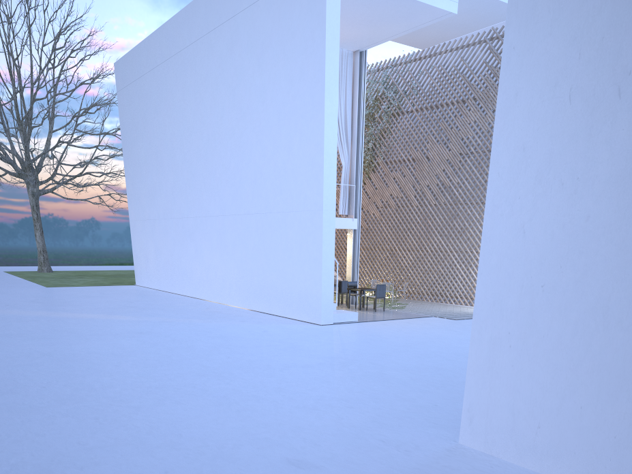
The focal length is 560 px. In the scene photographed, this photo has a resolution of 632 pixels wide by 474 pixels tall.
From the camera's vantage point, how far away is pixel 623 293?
7.50 ft

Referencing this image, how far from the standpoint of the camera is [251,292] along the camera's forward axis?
29.8 ft

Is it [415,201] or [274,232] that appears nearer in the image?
[274,232]

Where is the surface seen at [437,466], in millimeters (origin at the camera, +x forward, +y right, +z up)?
(2546, 594, -1052)

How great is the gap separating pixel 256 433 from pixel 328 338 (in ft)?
11.4

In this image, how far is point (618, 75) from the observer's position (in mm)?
2447

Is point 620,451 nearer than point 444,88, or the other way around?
point 620,451

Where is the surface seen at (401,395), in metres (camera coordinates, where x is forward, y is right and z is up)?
(3.92, 0.61, -1.07)

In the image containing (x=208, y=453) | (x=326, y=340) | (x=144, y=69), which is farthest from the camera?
(x=144, y=69)

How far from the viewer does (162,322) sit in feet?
24.7

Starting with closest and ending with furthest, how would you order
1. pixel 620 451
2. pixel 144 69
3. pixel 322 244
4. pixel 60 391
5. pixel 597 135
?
1. pixel 620 451
2. pixel 597 135
3. pixel 60 391
4. pixel 322 244
5. pixel 144 69

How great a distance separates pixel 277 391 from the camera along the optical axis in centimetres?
399

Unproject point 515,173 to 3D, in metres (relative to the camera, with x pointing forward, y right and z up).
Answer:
(2.78, 0.89, 0.26)

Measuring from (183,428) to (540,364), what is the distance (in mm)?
1945

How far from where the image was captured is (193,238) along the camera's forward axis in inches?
426

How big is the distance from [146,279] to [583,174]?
11744 millimetres

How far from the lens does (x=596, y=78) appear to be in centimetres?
252

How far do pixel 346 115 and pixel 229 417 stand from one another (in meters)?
7.48

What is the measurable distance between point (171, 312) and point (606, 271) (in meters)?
7.21

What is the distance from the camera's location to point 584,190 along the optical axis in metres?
2.49

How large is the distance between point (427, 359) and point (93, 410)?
10.1 ft

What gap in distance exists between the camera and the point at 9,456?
2.61 m
